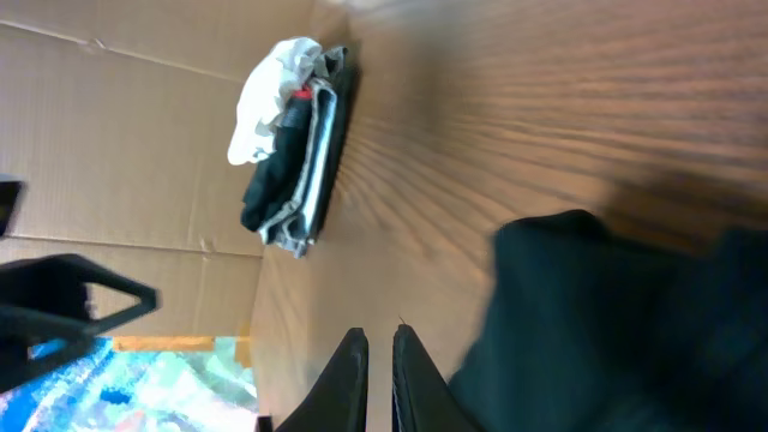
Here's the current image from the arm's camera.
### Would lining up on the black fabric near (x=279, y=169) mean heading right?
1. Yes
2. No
2

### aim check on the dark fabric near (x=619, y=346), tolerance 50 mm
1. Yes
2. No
2

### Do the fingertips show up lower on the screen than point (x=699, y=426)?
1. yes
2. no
2

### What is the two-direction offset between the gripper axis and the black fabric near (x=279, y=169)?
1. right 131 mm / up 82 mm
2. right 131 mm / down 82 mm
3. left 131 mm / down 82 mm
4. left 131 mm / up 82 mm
3

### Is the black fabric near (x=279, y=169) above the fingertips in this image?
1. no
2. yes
2

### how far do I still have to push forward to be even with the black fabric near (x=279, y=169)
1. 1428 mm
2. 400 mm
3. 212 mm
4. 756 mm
2

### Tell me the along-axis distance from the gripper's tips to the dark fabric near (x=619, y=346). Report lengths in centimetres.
0.5 cm

